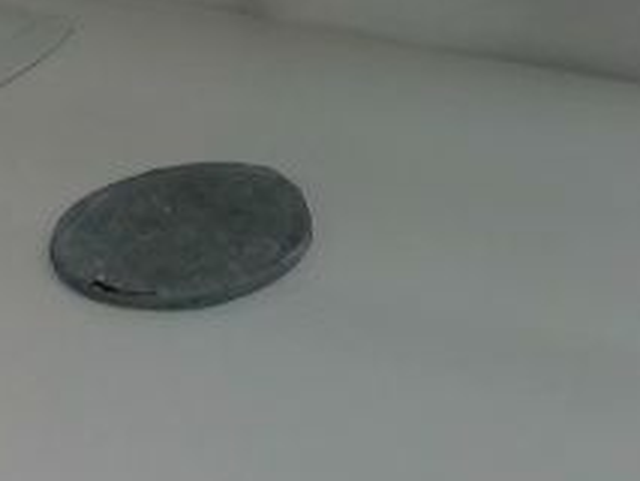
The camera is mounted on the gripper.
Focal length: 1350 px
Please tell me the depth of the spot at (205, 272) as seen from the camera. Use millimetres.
About 462 millimetres.
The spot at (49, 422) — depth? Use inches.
About 16 inches.
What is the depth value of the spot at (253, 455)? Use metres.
About 0.38 metres.
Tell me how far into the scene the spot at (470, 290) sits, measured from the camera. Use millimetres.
About 448 millimetres.
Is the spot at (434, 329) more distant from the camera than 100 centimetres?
No.
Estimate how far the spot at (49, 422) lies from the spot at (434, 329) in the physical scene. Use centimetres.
About 12 centimetres.
